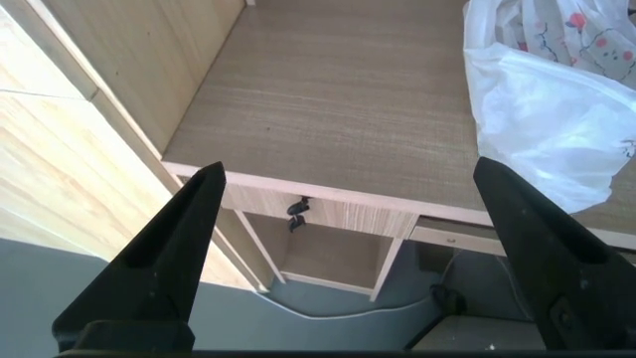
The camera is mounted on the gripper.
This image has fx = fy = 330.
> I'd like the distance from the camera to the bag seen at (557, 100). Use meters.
Approx. 0.288 meters.
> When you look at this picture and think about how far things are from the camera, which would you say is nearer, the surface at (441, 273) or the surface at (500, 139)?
The surface at (500, 139).
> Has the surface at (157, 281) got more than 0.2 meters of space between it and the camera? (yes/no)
No.
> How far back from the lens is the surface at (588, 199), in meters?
Approx. 0.309 meters.
